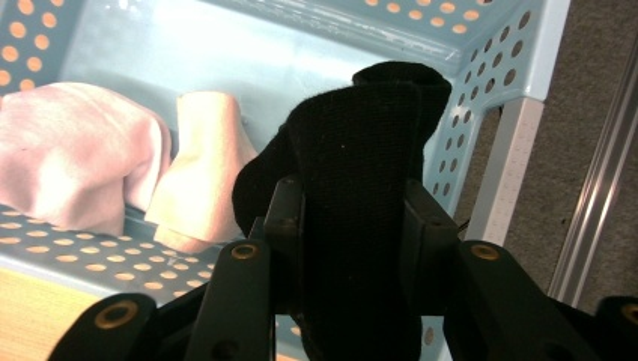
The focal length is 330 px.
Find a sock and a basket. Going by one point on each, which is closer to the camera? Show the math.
Sock: pixel (191, 214), depth ~ 16.8 cm
Basket: pixel (273, 51), depth ~ 23.1 cm
Comparison: 16.8 < 23.1
Closer to the camera: sock
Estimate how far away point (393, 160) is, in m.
0.083
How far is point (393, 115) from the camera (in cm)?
8.1
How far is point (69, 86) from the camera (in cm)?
18.7
